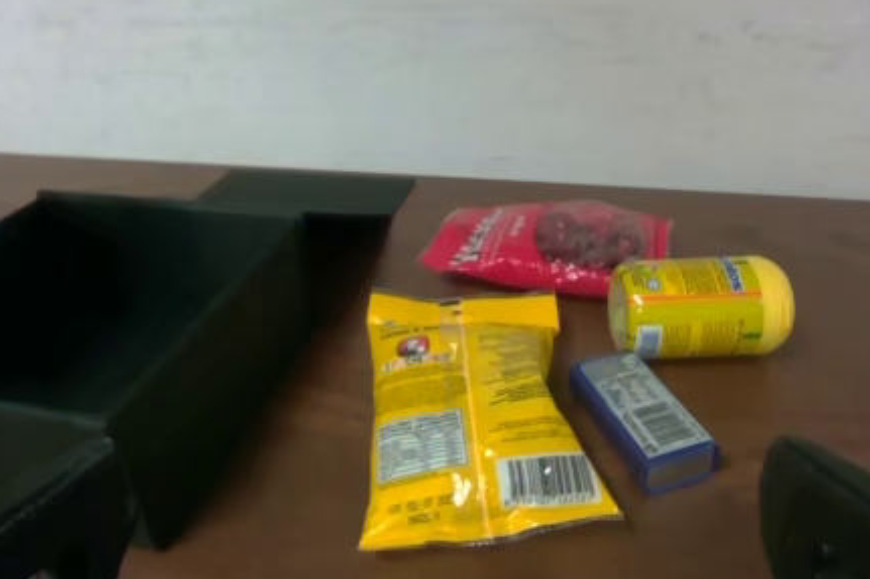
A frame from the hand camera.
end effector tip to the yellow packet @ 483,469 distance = 20.1 cm
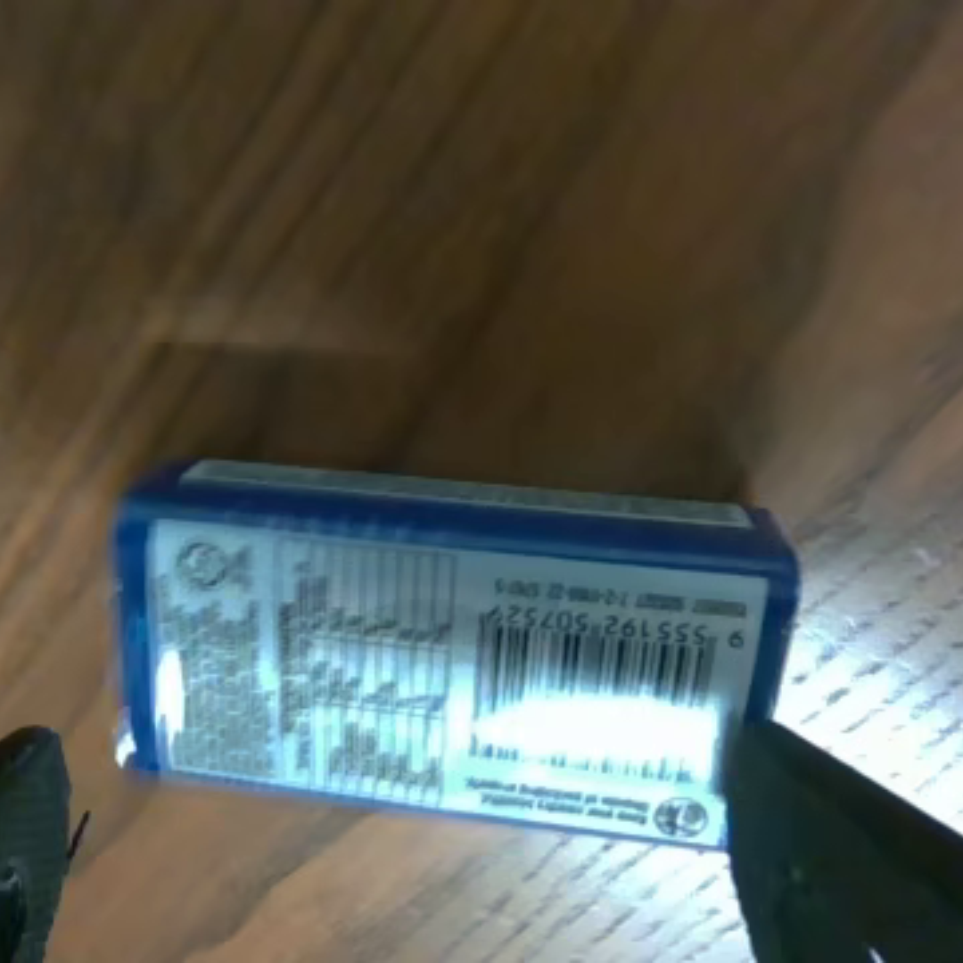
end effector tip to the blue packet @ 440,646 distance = 1.7 cm
